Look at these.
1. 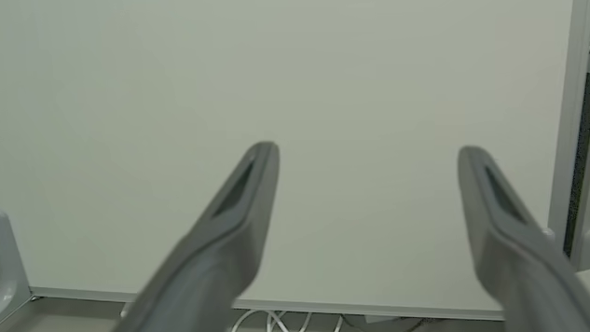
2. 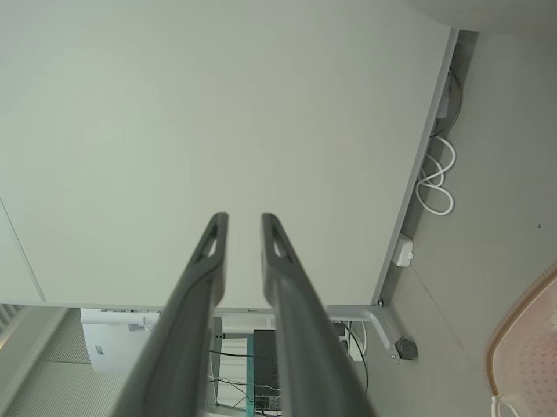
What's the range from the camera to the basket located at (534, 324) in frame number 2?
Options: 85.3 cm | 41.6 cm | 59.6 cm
41.6 cm
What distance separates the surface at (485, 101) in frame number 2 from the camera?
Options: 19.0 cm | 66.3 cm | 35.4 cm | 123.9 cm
66.3 cm
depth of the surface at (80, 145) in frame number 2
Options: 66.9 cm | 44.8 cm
66.9 cm
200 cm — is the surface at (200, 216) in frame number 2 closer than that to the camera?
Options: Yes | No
Yes
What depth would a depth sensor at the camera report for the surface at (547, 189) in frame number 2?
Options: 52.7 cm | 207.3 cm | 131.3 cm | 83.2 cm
52.7 cm
